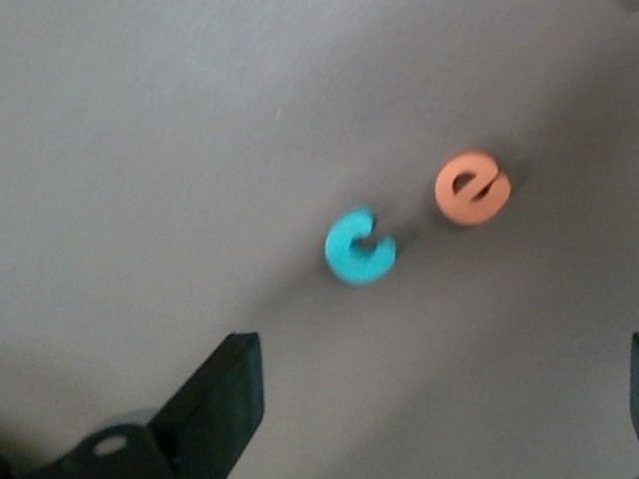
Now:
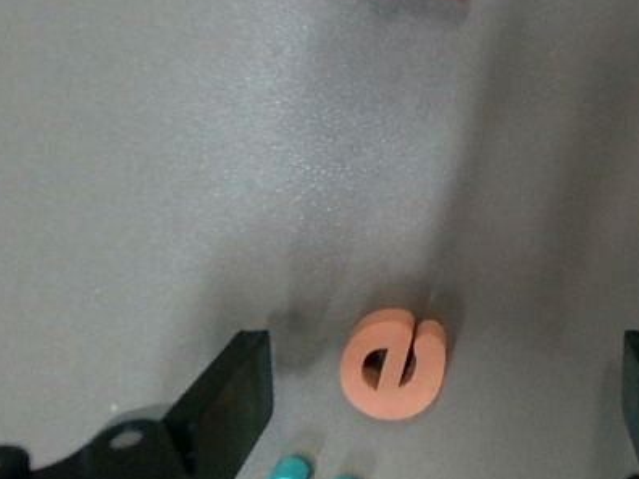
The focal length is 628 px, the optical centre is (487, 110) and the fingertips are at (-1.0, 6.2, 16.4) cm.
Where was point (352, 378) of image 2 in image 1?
[445, 180]
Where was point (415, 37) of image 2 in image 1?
[597, 4]
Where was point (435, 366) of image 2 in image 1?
[497, 201]
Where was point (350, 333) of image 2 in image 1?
[459, 154]
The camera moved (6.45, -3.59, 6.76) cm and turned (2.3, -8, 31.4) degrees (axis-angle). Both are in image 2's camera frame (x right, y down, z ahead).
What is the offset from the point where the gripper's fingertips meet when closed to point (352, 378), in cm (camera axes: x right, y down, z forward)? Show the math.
Same point in image 1: (445, 180)
Lens distortion: small
With the camera's turn undone = (445, 180) rotated by (-2.3, 8, -31.4) degrees = (578, 193)
Disparity in x = 578 − 352 = 226 px
Pixels from centre = 578 − 487 = 91 px
Depth = (focal length × move right − pixels from centre × move ahead) ÷ disparity = (628 × 6.45 − 91 × 6.76) ÷ 226 = (4050.6 − 615.16) ÷ 226 = 3435.44 ÷ 226 = 15.2 cm
Right of the camera = (x − centre x) × depth ÷ focal length = (352 − 487) × 15.2 ÷ 628 = -3.3 cm
Down from the camera = (y − centre y) × depth ÷ focal length = (378 − 110) × 15.2 ÷ 628 = 6.5 cm
From the fingertips = (right, down, depth) − fingertips = (-3.3, 6.5, 15.2) − (-1.0, 6.2, 16.4) = (-2.3, 0.3, -1.2) cm
Would closing now pinch that exact spot? maybe
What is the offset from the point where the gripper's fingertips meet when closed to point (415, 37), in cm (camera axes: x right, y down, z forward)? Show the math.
Same point in image 1: (597, 4)
Lens distortion: small
With the camera's turn undone = (597, 4) rotated by (-2.3, 8, -31.4) degrees = (617, -40)
Disparity in x = 617 − 415 = 202 px
Pixels from centre = 617 − 487 = 130 px
Depth = (focal length × move right − pixels from centre × move ahead) ÷ disparity = (628 × 6.45 − 130 × 6.76) ÷ 202 = (4050.6 − 878.8) ÷ 202 = 3171.8 ÷ 202 = 15.7 cm
Right of the camera = (x − centre x) × depth ÷ focal length = (415 − 487) × 15.7 ÷ 628 = -1.8 cm
Down from the camera = (y − centre y) × depth ÷ focal length = (37 − 110) × 15.7 ÷ 628 = -1.8 cm
From the fingertips = (right, down, depth) − fingertips = (-1.8, -1.8, 15.7) − (-1.0, 6.2, 16.4) = (-0.8, -8.0, -0.7) cm
Would closing now pinch that exact spot? no
